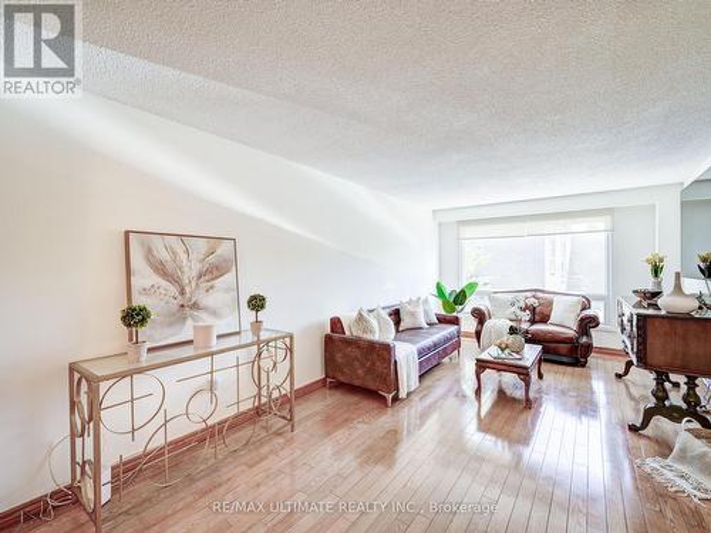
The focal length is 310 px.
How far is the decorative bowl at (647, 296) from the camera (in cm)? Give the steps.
Edge pixels: (632, 290), (662, 293)
True size ≈ 28.0 cm
Size in the image = √((662 − 632)² + (293 − 290)²) = 30 px
Distance from the camera = focal length × true size / size in the image = 310 × 28.0 / 30 = 289.3 cm
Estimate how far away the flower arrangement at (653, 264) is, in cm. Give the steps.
Edge pixels: (656, 252), (656, 279)
True size ≈ 25.9 cm
Size in the image = 279 − 252 = 27 px
Distance from the camera = focal length × true size / size in the image = 310 × 25.9 / 27 = 297.4 cm
